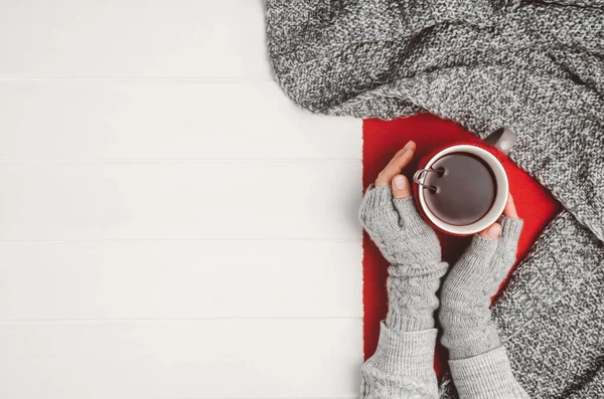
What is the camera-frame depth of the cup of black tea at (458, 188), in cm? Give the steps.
Edge pixels: (464, 143), (464, 236)
Physical size across the line of sight ≈ 11.1 cm
Size in pixels = 236 - 143 = 93 px
Focal length ≈ 500 px
Depth = focal length × physical size / size in pixels = 500 × 11.1 / 93 = 59.7 cm
